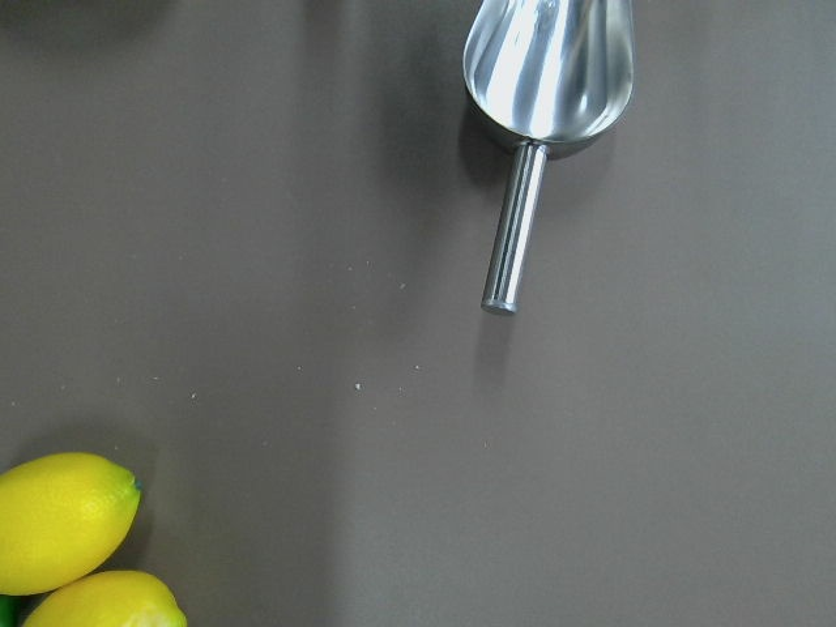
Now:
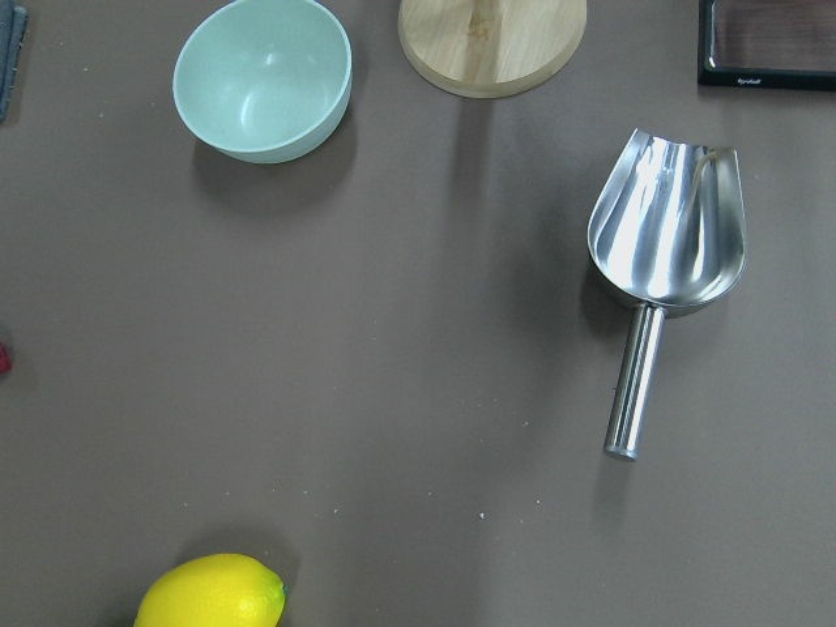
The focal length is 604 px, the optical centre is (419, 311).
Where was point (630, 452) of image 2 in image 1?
[509, 305]
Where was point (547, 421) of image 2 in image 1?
[425, 281]
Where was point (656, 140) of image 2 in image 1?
out of view
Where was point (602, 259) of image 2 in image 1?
[480, 92]
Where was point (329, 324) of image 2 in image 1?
[168, 184]
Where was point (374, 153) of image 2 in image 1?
out of view
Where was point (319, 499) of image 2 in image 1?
[173, 384]
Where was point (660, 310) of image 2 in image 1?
[542, 148]
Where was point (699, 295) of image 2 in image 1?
[585, 133]
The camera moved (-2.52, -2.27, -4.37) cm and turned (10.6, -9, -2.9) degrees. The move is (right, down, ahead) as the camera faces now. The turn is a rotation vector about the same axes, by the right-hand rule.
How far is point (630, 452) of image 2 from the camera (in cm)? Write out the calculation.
Match in image 1: (509, 305)
Lens distortion: small
Without the rotation = (509, 305) rotated by (-10.6, 9, 2.9) degrees = (609, 427)
Parallax in y = 427 - 452 = -25 px
Pixels from centre = 427 - 311 = 116 px
Depth = (focal length × move down - pixels from centre × move ahead) / parallax = (604 × (-2.27) - 116 × (-4.37)) / (-25) = (-1371.08 - (-506.92)) / (-25) = -864.16 / (-25) = 34.6 cm
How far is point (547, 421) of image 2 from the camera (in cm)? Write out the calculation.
Match in image 1: (425, 281)
Lens distortion: small
Without the rotation = (425, 281) rotated by (-10.6, 9, 2.9) degrees = (520, 397)
Parallax in x = 520 - 547 = -27 px
Pixels from centre = 520 - 419 = 101 px
Depth = (focal length × move right - pixels from centre × move ahead) / parallax = (604 × (-2.52) - 101 × (-4.37)) / (-27) = (-1522.08 - (-441.37)) / (-27) = -1080.71 / (-27) = 40.0 cm
